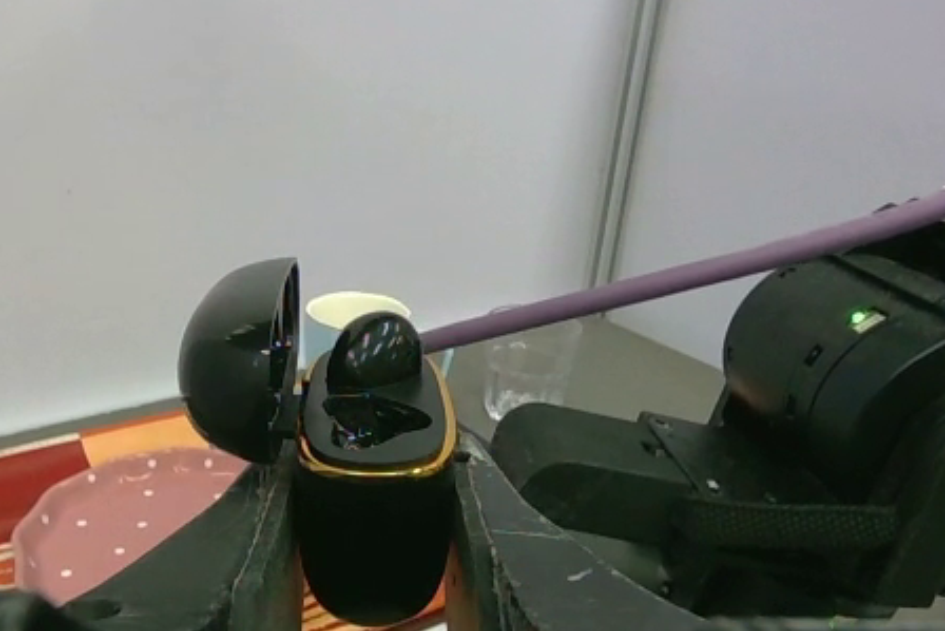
Q1. how far is it the black earbud seen at (376, 353) to the lid seen at (237, 357)
No need to be exact.
A1. The Euclidean distance from the black earbud seen at (376, 353) to the lid seen at (237, 357) measures 3 cm.

Q2. How much distance separates the camera from the lid seen at (237, 357)? No need to be exact.
A2. Seen from the camera, the lid seen at (237, 357) lies at a depth of 11 cm.

